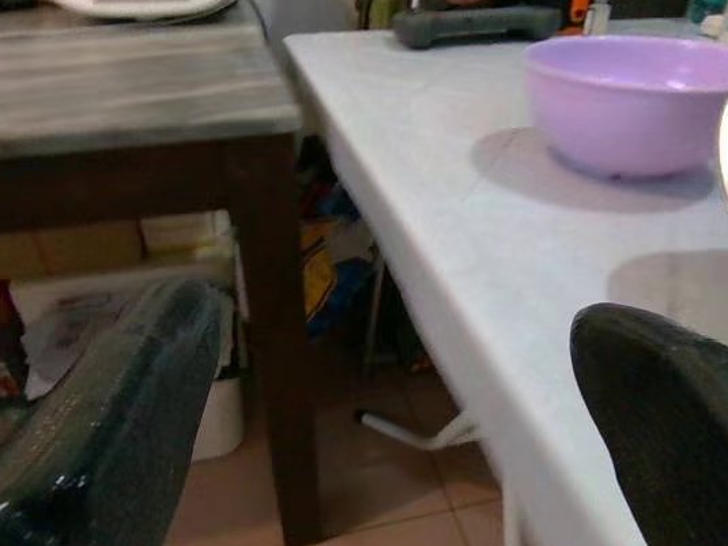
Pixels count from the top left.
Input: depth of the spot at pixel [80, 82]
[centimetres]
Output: Approx. 50.6 centimetres.
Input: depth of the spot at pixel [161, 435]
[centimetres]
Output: Approx. 7.2 centimetres.
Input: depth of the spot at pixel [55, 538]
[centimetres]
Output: Approx. 5.4 centimetres.
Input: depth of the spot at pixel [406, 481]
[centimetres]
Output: Approx. 96.3 centimetres.
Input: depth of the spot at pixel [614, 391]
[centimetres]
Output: Approx. 8.8 centimetres.
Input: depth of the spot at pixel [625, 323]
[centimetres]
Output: Approx. 8.7 centimetres.
